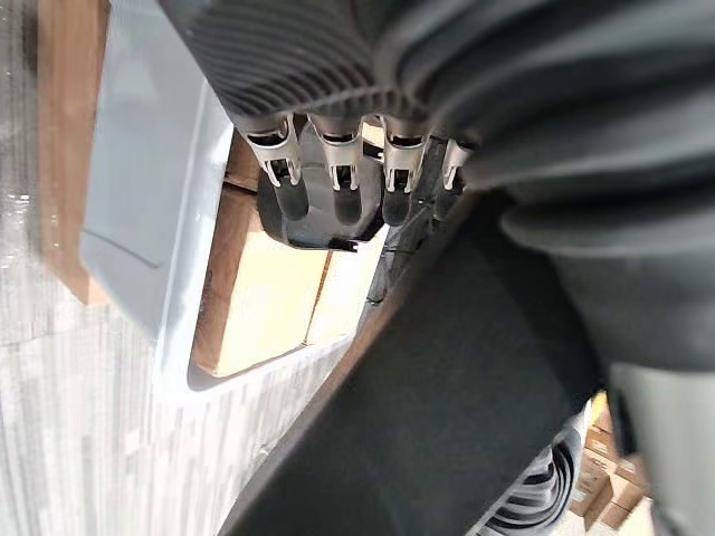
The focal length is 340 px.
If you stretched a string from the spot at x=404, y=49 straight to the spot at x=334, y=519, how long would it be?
It's about 10.7 cm.
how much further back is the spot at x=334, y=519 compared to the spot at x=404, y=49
That's about 2.5 cm.
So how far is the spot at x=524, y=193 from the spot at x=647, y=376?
About 4.0 cm apart.
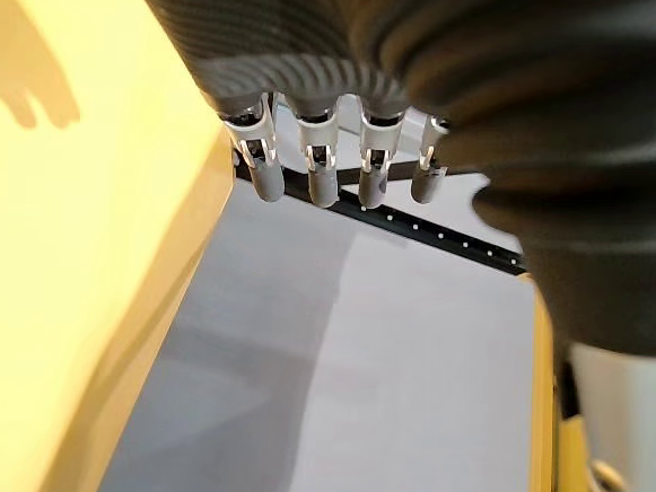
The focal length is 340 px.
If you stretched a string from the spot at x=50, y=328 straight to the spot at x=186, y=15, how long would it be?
It's about 23.0 cm.
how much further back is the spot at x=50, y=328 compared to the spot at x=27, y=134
That's about 6.4 cm.
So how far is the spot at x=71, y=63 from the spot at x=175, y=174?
About 17.1 cm apart.
